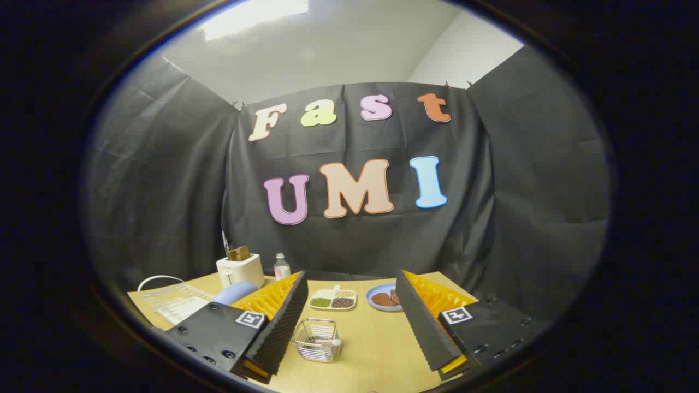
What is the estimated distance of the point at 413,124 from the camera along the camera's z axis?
936 millimetres

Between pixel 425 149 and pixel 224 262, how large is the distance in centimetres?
113.3

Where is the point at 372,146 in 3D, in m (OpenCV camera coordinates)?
(0.100, -0.368, 0.958)

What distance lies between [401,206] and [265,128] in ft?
3.55

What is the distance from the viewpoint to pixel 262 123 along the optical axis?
1057mm

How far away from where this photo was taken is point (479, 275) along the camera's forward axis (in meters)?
0.71

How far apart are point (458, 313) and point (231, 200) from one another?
4.020ft

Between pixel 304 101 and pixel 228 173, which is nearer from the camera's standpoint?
pixel 228 173

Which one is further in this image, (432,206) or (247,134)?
(247,134)

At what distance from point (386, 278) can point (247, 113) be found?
1632 millimetres

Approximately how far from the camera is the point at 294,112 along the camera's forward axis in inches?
41.53

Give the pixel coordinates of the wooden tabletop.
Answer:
[377,349]

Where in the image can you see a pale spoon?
(327, 342)

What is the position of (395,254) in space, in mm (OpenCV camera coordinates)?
(206, 298, 859)

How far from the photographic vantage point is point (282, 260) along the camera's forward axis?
610mm

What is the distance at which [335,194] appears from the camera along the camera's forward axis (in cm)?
95.1

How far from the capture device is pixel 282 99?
1084 millimetres

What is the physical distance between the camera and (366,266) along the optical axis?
89.6cm

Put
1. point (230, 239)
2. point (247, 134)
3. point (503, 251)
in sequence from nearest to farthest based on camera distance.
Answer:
point (503, 251)
point (230, 239)
point (247, 134)
